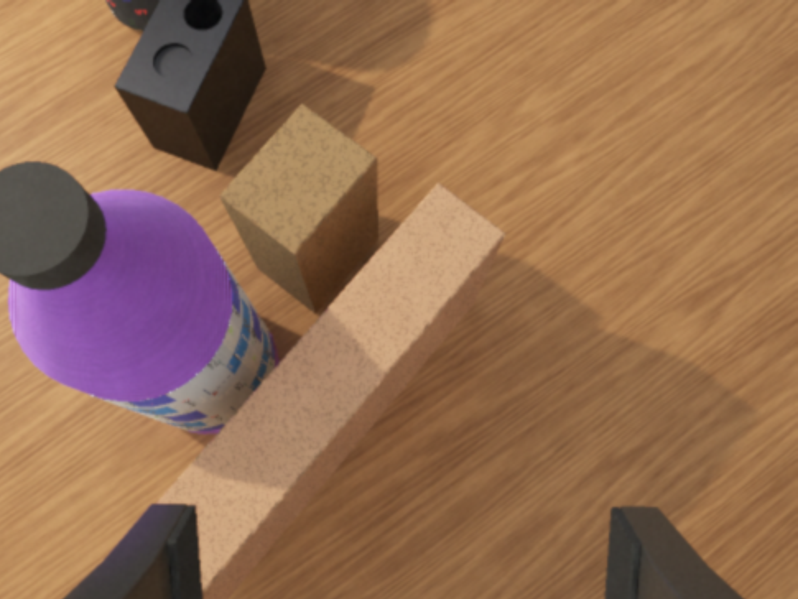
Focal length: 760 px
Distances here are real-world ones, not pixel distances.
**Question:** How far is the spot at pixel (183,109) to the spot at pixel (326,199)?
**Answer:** 9.8 cm

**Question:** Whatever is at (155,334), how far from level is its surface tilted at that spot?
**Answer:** 63°

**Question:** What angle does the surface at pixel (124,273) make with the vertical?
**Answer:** 27°

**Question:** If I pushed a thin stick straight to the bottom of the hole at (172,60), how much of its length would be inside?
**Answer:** 0.3 cm

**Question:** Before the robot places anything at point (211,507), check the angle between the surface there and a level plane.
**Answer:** 0°

